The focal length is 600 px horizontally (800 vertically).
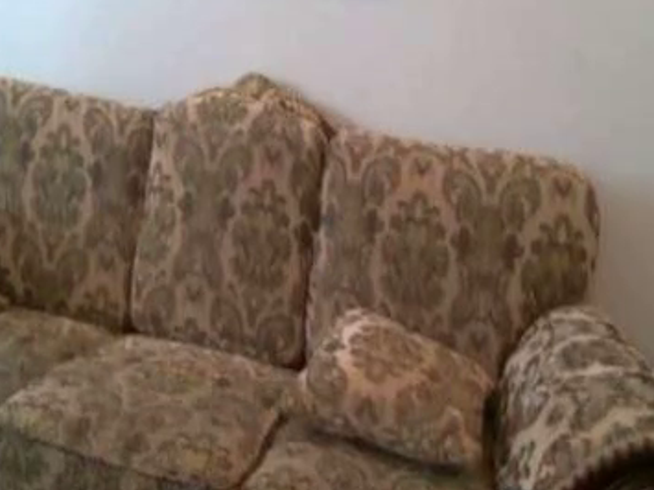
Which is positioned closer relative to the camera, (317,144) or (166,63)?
(317,144)

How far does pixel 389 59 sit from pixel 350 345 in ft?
2.73

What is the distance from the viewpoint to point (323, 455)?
121.9cm

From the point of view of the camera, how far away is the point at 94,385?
1.34 metres

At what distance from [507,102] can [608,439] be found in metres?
1.07

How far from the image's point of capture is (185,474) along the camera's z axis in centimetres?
112.3

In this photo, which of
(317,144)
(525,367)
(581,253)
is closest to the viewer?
(525,367)

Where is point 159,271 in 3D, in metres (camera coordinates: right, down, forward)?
(-0.500, 0.060, 1.760)

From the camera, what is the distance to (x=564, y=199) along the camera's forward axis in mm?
1573

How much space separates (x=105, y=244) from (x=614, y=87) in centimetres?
156.6

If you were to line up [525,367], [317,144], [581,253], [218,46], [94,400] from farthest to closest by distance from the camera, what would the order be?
1. [218,46]
2. [317,144]
3. [581,253]
4. [525,367]
5. [94,400]

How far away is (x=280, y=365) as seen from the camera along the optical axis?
1.68 m

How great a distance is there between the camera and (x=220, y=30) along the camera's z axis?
6.629ft

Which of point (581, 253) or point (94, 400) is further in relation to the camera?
point (581, 253)

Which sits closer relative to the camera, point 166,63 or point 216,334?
point 216,334

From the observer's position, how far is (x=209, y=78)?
6.674 ft

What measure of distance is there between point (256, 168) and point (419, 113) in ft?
1.80

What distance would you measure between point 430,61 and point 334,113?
0.33 metres

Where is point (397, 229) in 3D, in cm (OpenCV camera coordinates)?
(18.7, -3.0, 163.7)

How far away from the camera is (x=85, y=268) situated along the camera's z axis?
1.79m

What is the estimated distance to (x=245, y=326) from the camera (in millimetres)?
1701

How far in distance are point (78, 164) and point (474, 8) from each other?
126.1 centimetres

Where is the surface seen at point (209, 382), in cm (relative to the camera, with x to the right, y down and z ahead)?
(-29.5, 25.6, 146.3)
